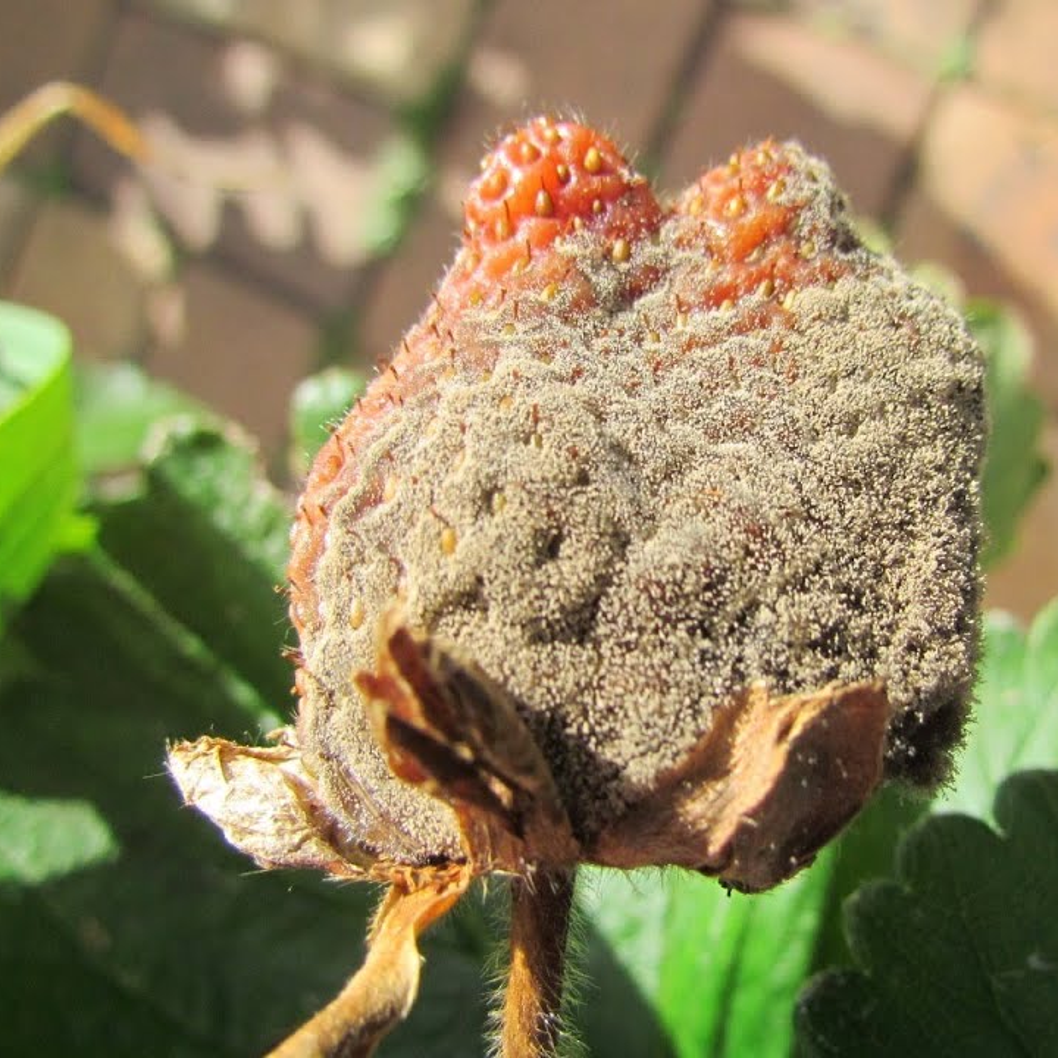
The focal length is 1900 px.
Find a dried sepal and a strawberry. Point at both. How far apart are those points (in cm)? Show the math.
Dried sepal: pixel (758, 789), depth ≈ 9.4 cm
Strawberry: pixel (623, 556), depth ≈ 9.7 cm
Gap in the image plane ≈ 1.3 cm
Depth gap = 9.7 - 9.4 = 0.3 cm
Straight-line distance = sqrt(gap in the image plane^2 + depth gap^2) = sqrt(1.3^2 + 0.3^2) = 1.3 cm
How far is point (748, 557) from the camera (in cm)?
9.8
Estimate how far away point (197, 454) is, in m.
0.155
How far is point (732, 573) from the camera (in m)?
0.097
